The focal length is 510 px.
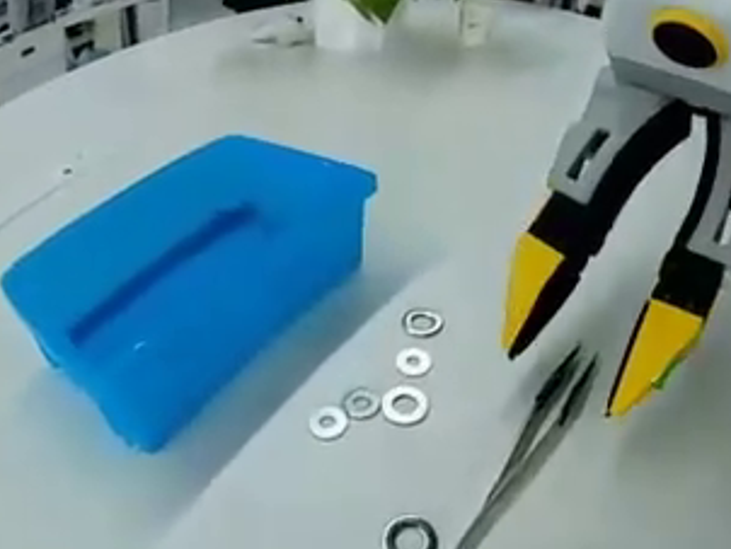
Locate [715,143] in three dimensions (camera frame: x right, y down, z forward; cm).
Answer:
(12.9, -5.9, 16.1)

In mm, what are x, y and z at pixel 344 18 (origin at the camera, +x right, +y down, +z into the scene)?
(-53, -381, 695)

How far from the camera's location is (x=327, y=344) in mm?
238

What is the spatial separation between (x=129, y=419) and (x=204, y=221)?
0.164 m

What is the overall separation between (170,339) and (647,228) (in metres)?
0.317

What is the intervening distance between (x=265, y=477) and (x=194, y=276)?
138 millimetres

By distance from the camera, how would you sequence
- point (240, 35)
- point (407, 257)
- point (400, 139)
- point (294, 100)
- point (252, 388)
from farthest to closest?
point (240, 35)
point (294, 100)
point (400, 139)
point (407, 257)
point (252, 388)

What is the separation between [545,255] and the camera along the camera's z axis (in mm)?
191

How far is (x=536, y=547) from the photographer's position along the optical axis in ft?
0.499

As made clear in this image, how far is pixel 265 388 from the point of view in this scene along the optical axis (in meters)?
0.217

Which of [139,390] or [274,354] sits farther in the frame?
[274,354]

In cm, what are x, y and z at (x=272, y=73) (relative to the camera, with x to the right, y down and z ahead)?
(-13.3, -26.3, 63.0)

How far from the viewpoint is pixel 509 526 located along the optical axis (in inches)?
6.30

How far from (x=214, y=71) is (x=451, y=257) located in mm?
541

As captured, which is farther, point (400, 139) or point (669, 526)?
point (400, 139)

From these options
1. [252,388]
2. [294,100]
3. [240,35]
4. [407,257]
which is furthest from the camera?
[240,35]

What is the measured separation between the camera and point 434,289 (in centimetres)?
26.9

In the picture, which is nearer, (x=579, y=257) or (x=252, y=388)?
(x=579, y=257)

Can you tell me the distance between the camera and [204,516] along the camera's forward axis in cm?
16.9

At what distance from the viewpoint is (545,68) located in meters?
0.706

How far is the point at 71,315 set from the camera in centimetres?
24.9

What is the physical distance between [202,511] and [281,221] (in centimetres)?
18.7

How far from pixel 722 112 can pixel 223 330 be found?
8.43 inches
